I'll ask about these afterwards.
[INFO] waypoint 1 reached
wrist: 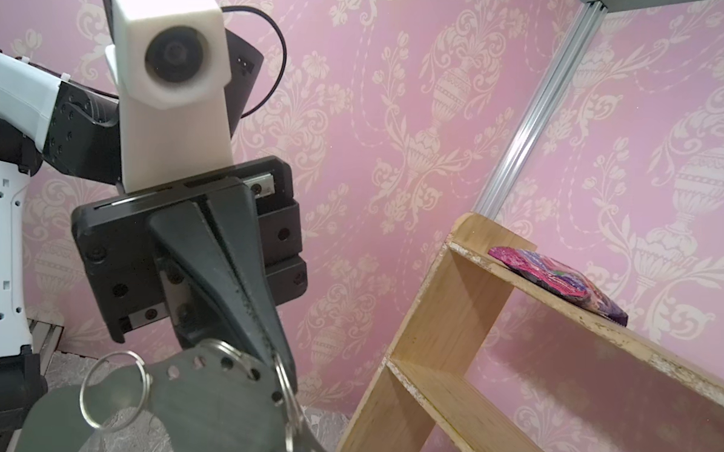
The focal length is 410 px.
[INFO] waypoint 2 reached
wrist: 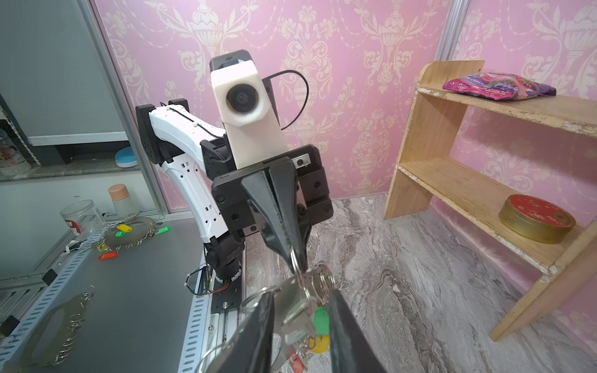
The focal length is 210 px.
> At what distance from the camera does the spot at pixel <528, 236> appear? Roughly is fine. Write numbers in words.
four hundred seven millimetres
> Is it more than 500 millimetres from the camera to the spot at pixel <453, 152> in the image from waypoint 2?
yep
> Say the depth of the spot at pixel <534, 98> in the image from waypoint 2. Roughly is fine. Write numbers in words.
four hundred seventeen millimetres
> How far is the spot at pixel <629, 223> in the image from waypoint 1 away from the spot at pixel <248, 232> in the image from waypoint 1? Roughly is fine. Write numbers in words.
seven hundred sixty-six millimetres
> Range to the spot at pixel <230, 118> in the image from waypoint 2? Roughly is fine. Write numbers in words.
one hundred forty-five millimetres
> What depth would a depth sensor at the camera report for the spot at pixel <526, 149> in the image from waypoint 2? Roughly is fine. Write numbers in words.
five hundred thirty-eight millimetres
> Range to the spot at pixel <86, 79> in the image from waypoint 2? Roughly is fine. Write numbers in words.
five hundred ninety-six millimetres
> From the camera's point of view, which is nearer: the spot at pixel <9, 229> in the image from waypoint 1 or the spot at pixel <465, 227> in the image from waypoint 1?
the spot at pixel <9, 229> in the image from waypoint 1
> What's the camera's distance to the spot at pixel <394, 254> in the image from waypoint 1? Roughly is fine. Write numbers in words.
nine hundred twenty-four millimetres
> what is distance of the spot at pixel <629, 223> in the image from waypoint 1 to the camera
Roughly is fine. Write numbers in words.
seven hundred sixty-one millimetres
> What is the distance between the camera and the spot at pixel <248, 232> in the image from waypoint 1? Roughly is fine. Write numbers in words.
one hundred fifty-seven millimetres
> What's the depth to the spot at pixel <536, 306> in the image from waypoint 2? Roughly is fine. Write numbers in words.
four hundred four millimetres
